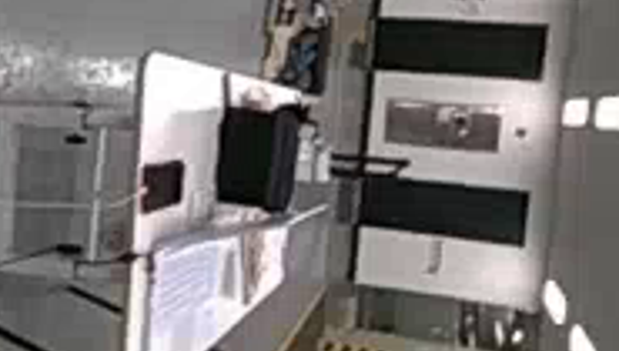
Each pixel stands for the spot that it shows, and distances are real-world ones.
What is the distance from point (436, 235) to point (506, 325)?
1365 mm

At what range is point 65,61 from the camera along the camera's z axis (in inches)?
85.81

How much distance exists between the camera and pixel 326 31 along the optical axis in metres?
5.693

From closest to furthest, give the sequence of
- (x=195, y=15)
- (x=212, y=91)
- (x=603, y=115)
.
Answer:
(x=212, y=91)
(x=195, y=15)
(x=603, y=115)

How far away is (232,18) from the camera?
12.197 feet

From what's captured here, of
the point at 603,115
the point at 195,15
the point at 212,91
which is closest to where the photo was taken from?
the point at 212,91

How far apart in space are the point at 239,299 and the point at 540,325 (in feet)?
26.251

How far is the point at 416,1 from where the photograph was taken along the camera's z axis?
8697 millimetres

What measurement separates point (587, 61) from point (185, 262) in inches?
294.17

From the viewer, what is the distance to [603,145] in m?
6.981

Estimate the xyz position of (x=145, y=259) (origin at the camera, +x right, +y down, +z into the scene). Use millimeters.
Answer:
(-265, 134, 1145)

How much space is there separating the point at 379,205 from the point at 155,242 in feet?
26.405

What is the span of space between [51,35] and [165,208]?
3.720ft

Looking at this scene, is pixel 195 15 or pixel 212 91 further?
pixel 195 15

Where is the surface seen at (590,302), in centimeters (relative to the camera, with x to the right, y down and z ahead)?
(252.3, 115.0, 707.9)

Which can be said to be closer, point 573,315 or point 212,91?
point 212,91

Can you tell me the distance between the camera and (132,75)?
2.650m

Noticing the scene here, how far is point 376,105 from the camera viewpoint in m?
8.967

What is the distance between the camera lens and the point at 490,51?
8766 mm

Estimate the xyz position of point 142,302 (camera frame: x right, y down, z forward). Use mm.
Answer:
(-272, 205, 1157)

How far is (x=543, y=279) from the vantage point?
29.817 ft

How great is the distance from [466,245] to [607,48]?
117.32 inches
